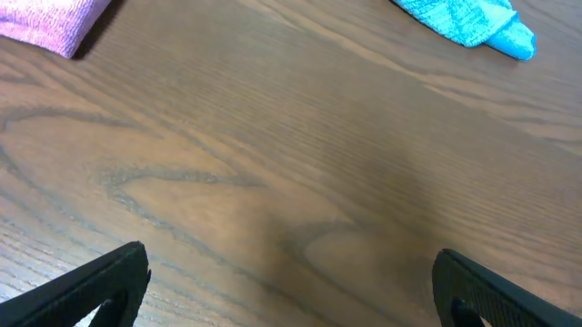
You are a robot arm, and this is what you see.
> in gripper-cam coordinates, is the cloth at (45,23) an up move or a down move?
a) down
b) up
b) up
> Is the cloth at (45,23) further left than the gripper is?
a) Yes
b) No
a) Yes
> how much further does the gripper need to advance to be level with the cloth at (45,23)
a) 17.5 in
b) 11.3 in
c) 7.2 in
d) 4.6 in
c) 7.2 in
